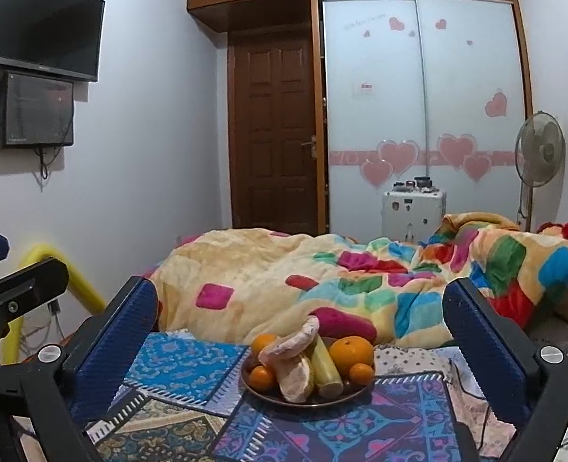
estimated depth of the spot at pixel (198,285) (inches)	35.8
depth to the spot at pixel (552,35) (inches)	51.9
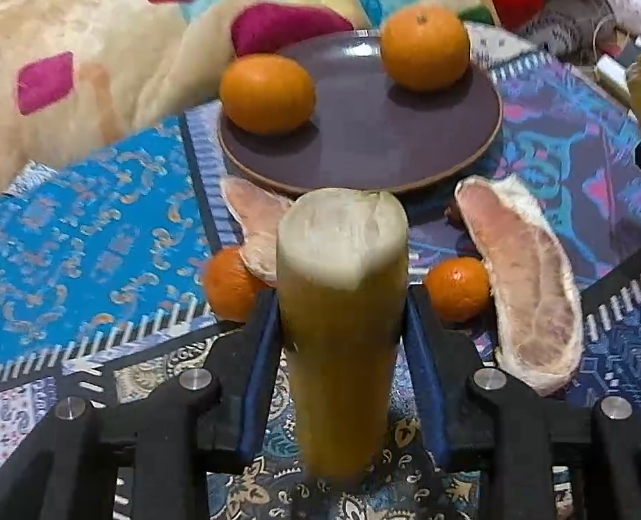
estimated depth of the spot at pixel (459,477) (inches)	6.0
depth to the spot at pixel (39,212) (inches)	10.7
